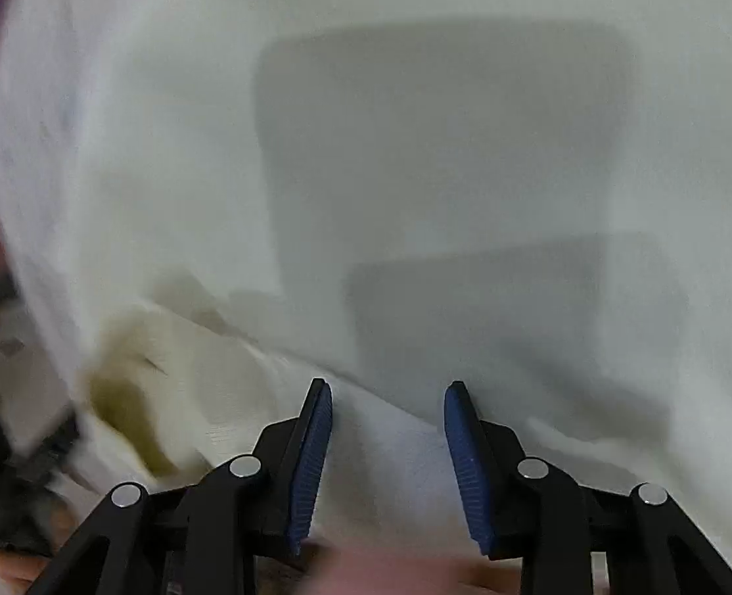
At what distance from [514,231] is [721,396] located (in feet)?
0.304

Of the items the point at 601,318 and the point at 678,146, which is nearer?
the point at 678,146

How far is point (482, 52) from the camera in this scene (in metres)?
0.100

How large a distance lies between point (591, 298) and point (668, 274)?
0.026 meters

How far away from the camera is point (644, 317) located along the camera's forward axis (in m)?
0.103

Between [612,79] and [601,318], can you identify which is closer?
[612,79]

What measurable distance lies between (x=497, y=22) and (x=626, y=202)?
0.064 meters

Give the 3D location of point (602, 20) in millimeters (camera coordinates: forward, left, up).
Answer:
(77, -63, 75)

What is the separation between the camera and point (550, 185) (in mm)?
103

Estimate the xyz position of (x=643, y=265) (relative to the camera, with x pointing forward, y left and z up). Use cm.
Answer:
(9.9, -8.1, 0.9)

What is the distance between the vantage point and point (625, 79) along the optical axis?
8.1cm

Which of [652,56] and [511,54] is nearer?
[652,56]

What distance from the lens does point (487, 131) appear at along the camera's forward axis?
10.8 cm

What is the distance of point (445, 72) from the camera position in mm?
109

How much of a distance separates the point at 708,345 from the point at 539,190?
0.076 meters

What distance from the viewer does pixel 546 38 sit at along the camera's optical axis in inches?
3.46

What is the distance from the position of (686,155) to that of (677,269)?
0.112 feet

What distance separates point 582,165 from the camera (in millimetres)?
96

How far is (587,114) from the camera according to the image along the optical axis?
0.090m

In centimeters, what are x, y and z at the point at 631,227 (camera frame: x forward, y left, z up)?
(9.6, -7.5, 2.0)
